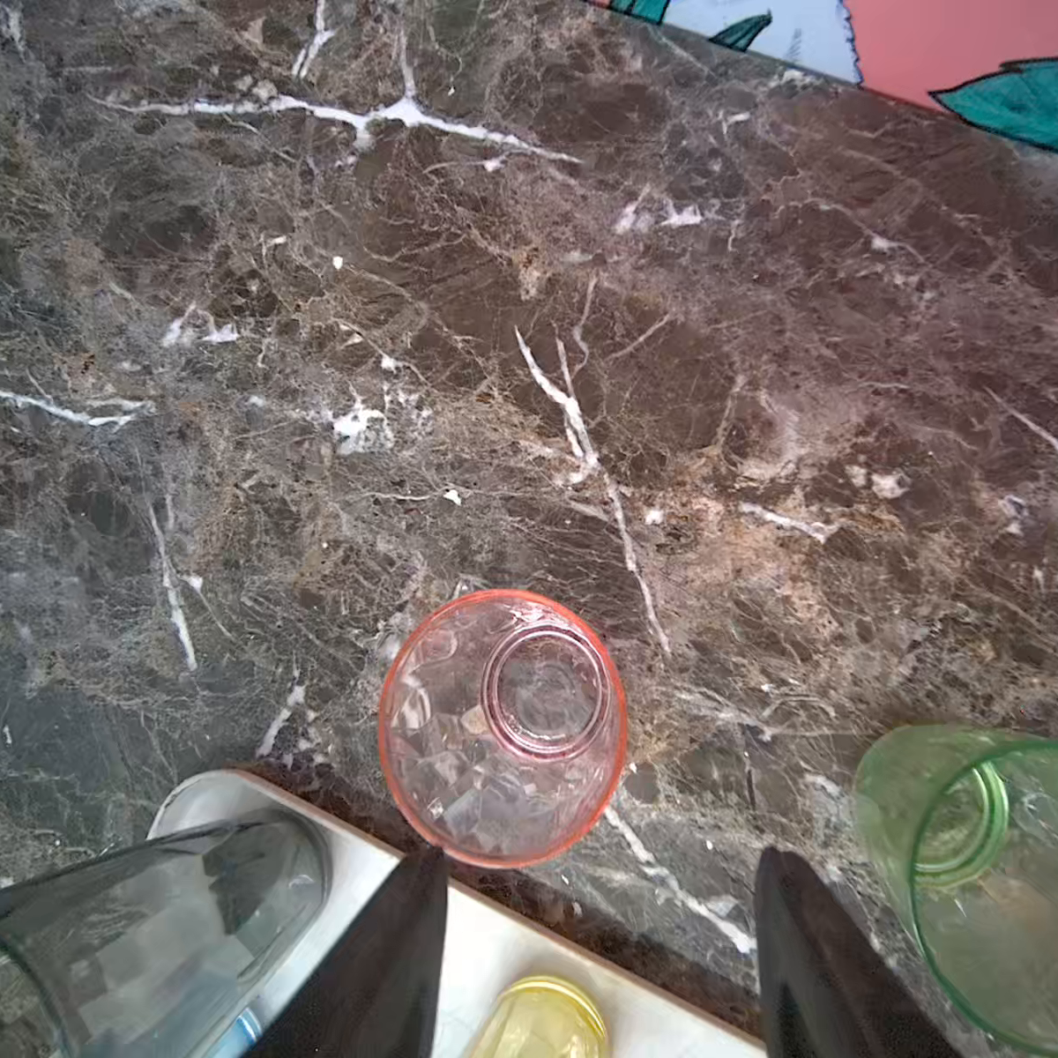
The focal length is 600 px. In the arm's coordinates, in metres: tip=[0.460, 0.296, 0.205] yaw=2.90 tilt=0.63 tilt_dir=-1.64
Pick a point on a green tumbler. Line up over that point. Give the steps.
Green tumbler: pixel (1035, 857)
Where the gripper would land: (629, 763)
Offset right in the image ~ 0.165 m
Offset up in the image ~ -0.049 m
Image right, in the arm's axes = (cos(yaw), sin(yaw)) = (cos(2.90), sin(2.90)) = (-0.971, 0.239)
Image up, in the arm's axes = (-sin(yaw), cos(yaw)) = (-0.239, -0.971)
Move = offset right * image right + offset up * image up = 0.165 * (-0.971, 0.239) + (-0.049) * (-0.239, -0.971) = (-0.149, 0.087) m
Target = tip + move = (0.460, 0.296) + (-0.149, 0.087) = (0.311, 0.383) m
Distance to move = sqrt((-0.149)**2 + 0.087**2) = 0.173 m
Lined up to begin with (within 0.02 m)? 0.173 >= 0.02, so no
